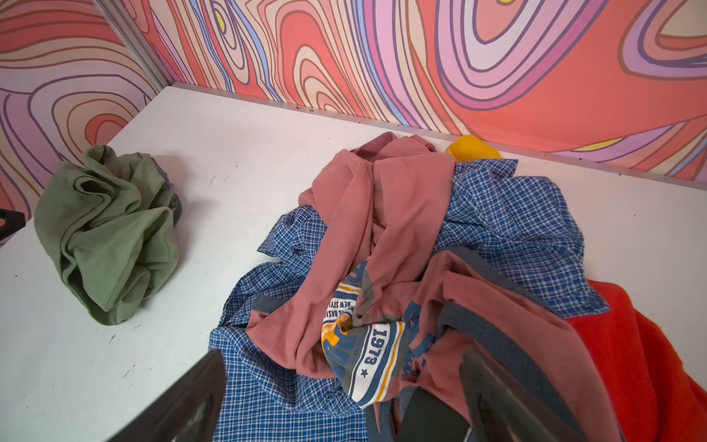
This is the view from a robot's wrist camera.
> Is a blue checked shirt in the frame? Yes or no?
yes
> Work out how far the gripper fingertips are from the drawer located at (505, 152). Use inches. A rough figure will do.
This photo doesn't show any drawer.
